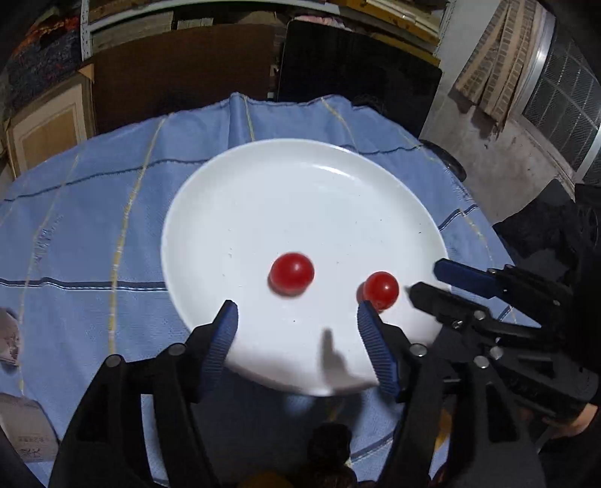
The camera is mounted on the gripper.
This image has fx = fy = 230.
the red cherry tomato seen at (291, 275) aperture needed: 0.031 meters.
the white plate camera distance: 0.224 meters.
